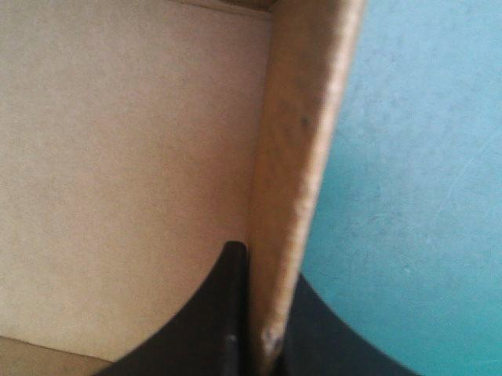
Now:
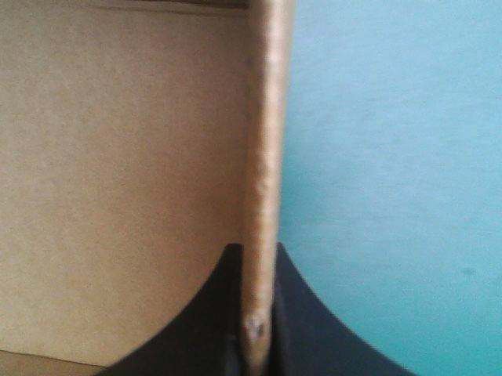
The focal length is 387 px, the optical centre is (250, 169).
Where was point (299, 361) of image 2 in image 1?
on the gripper
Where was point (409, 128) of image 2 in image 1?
out of view
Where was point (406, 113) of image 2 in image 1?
out of view
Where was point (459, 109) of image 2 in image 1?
out of view
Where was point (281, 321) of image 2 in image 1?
on the gripper
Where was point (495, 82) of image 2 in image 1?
out of view
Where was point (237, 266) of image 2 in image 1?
on the gripper
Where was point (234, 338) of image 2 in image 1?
on the gripper
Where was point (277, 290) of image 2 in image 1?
on the gripper
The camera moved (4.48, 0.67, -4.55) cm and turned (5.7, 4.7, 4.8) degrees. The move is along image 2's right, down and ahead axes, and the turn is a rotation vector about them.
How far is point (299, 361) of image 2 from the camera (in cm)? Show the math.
In image 1: it moves with the camera, so can't triangulate
Depth by eye ≈ 6.3 cm
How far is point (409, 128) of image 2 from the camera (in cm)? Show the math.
In image 1: out of view, so can't triangulate
Depth by eye ≈ 21.2 cm
